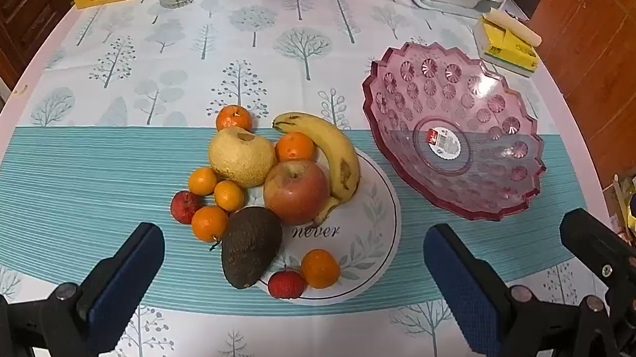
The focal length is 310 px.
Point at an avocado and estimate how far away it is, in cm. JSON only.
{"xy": [251, 241], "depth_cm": 26.8}
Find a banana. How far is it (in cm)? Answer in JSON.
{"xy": [343, 162], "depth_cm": 34.6}
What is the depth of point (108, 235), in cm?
30.7
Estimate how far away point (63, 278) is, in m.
0.27
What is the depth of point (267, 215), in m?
0.29
